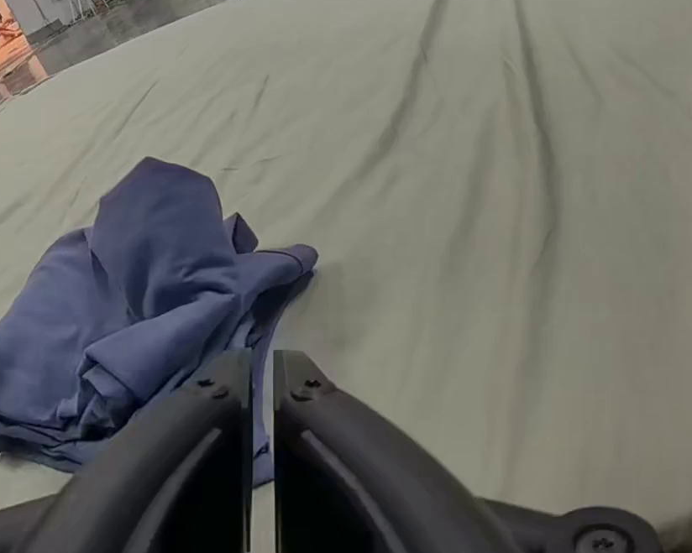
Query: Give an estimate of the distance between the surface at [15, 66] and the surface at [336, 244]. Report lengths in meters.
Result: 6.890
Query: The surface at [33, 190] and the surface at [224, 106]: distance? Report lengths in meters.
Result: 0.286
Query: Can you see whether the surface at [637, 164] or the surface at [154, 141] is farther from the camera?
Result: surface at [154, 141]
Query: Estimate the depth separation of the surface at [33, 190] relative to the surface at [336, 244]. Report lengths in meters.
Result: 0.212
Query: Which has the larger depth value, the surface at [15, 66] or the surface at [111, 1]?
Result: surface at [111, 1]
